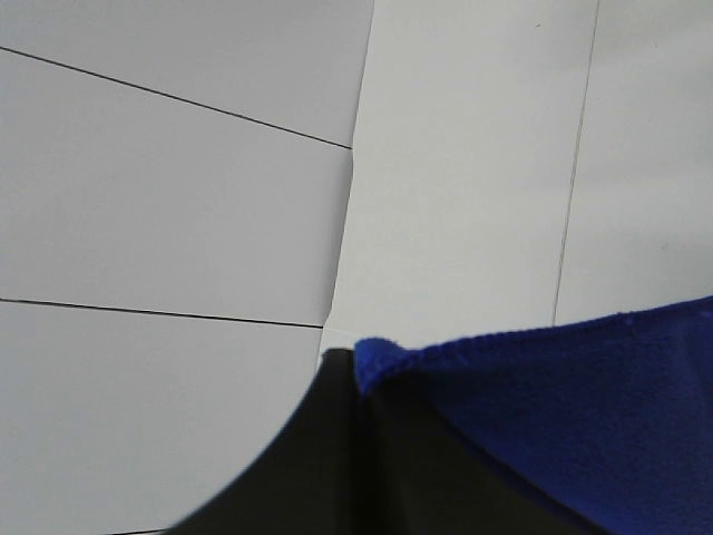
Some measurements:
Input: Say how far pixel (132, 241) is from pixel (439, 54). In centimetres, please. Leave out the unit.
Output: 64.0
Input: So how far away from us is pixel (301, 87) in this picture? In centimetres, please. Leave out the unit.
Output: 114.1
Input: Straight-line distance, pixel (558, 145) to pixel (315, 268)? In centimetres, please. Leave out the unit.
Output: 59.0
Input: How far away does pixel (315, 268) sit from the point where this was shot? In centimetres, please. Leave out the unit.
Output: 116.6
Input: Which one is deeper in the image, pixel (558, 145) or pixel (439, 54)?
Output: pixel (439, 54)
